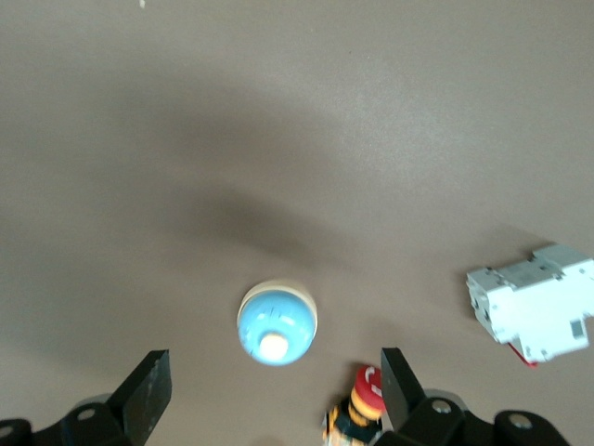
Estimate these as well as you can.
Check whether the distance from the camera to the domed blue bell @ (277, 323) is below 200 millimetres.
No
By what amount is the spot at pixel (296, 415) deeper than the spot at pixel (390, 209), in mm? No need to be exact.
51 millimetres
Tell me the distance from the camera to the spot at pixel (203, 118). Use mm. No need to be exact.
254 millimetres
how far away is the spot at pixel (20, 164) from the camera in this shot
Use mm. No need to be exact.
267 millimetres
how far between the domed blue bell @ (277, 323) and the spot at pixel (20, 164)
Use mm. No need to be exact.
225 millimetres
Give an estimate of the distance between the spot at pixel (203, 118) and the spot at pixel (390, 209). Use mm. No need to be exact.
150 millimetres
Which of these two is further from the camera: the spot at pixel (423, 309), the spot at pixel (220, 20)?
The spot at pixel (423, 309)
What's the z-distance of the spot at pixel (511, 269) from the camera, in mm? No need to be exact.
265 millimetres
